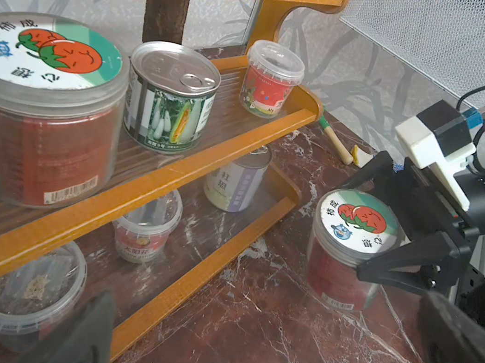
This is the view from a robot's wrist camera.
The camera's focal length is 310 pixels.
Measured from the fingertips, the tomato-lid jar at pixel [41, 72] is 16 centimeters away.
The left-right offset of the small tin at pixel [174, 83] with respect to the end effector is 7 centimeters left.
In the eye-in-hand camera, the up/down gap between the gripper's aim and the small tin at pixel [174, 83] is 1 centimeter up.
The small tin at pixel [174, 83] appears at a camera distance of 25 centimeters.
